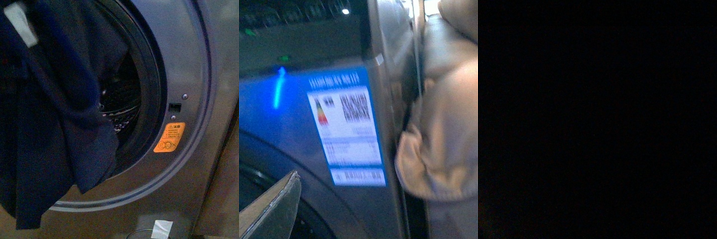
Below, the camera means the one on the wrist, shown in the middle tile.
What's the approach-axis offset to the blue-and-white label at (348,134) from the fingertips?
4.8 in in the pointing direction.
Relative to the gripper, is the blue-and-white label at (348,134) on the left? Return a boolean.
true
